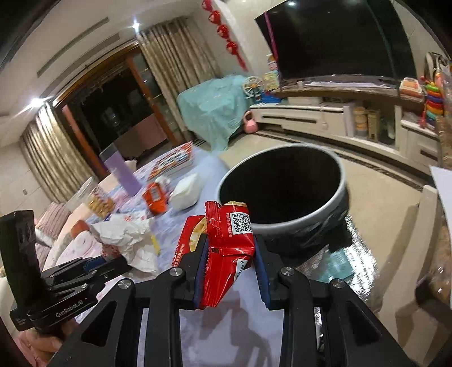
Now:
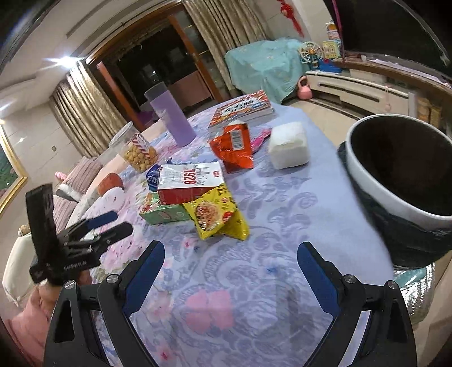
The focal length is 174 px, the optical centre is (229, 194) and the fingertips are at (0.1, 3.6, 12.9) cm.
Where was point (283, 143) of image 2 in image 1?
[178, 193]
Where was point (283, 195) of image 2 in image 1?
[179, 227]
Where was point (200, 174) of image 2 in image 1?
[133, 219]
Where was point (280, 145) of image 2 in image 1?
[176, 195]
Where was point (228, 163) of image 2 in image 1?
[152, 210]
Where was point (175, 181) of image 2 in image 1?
[118, 225]
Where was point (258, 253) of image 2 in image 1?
[163, 263]
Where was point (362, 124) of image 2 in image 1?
[246, 162]
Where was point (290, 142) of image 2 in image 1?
[182, 192]
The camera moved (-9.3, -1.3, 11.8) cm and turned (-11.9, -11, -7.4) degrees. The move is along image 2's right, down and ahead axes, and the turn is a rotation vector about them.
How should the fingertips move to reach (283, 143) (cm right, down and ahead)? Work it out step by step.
Same point in image 1: (178, 193)
Lens distortion: too large to triangulate
Estimated depth ≈ 19.5 cm
Right of the camera ≈ 6.4 cm
Down from the camera ≈ -6.0 cm
From the fingertips = (right, down, depth) − fingertips = (6.4, -6.0, 19.5) − (0.1, 3.6, 12.9) = (6.3, -9.6, 6.6) cm
Between the fingers? no
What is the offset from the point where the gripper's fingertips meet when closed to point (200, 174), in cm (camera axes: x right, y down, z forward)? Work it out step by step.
Same point in image 1: (133, 219)
Lens distortion: too large to triangulate
Estimated depth ≈ 22.6 cm
Right of the camera = (x − centre x) × depth ÷ focal length = (200 − 229) × 22.6 ÷ 174 = -3.8 cm
Down from the camera = (y − centre y) × depth ÷ focal length = (174 − 194) × 22.6 ÷ 174 = -2.6 cm
From the fingertips = (right, down, depth) − fingertips = (-3.8, -2.6, 22.6) − (0.1, 3.6, 12.9) = (-3.9, -6.2, 9.7) cm
Between the fingers? no
